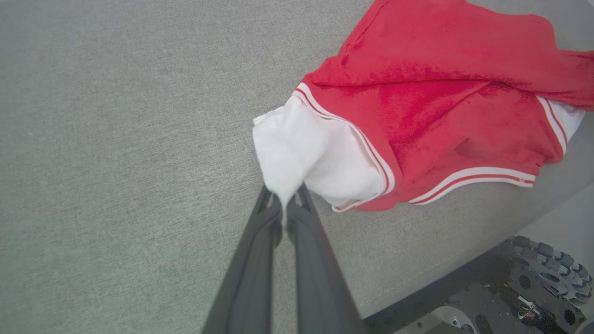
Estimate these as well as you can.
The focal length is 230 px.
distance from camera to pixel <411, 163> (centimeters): 20
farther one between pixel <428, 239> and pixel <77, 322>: pixel <428, 239>
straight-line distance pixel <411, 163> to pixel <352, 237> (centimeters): 8
